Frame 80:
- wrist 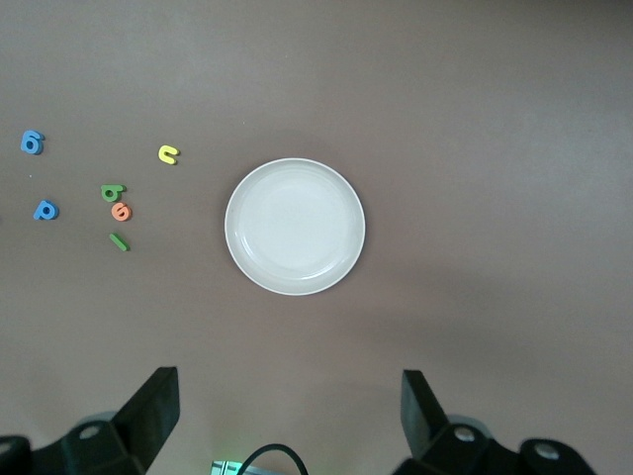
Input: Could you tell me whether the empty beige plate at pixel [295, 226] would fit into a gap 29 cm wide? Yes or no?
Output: Yes
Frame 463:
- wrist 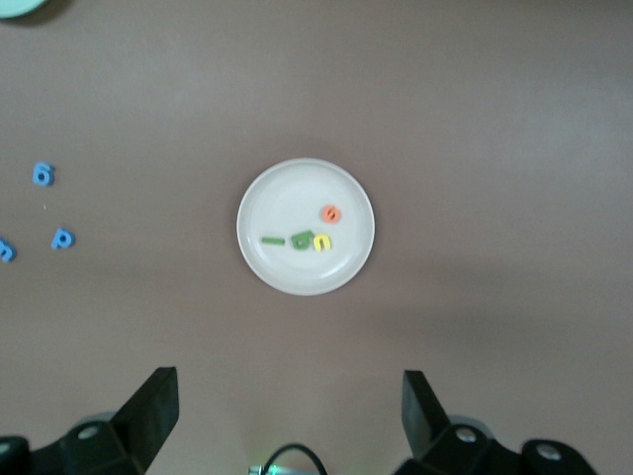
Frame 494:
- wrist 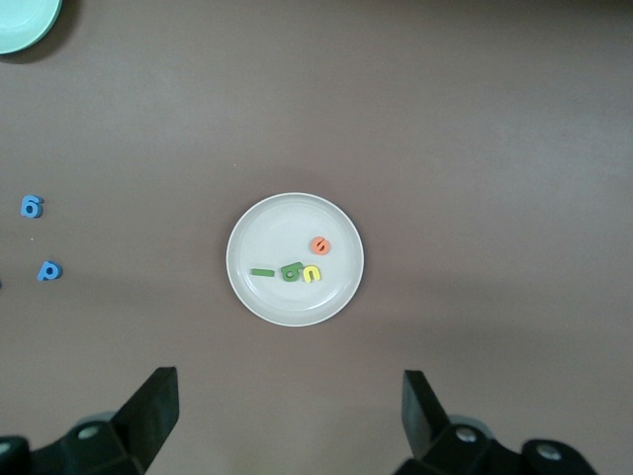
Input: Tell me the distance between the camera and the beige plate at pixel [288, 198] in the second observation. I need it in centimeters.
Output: 56.3 cm
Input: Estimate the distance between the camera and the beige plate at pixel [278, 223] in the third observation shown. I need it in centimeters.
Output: 56.4 cm
